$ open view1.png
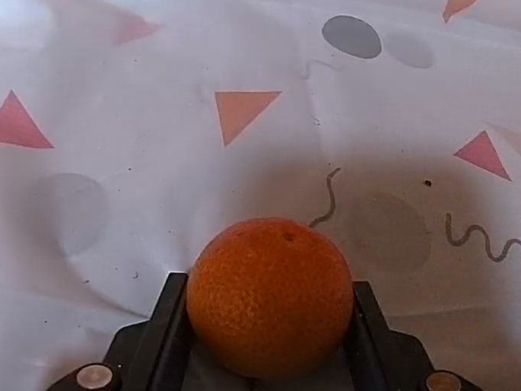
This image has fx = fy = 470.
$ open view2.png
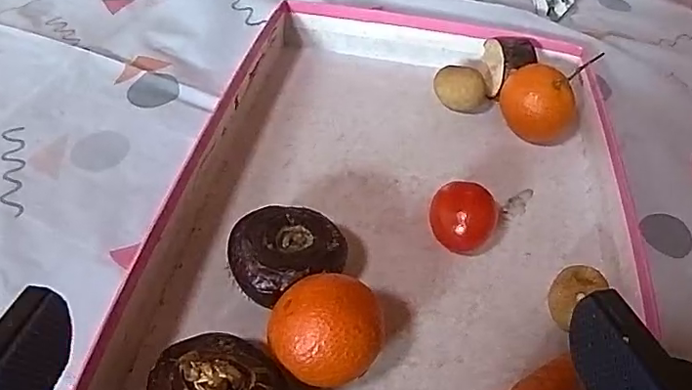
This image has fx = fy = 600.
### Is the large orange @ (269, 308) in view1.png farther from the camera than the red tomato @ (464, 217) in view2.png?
nope

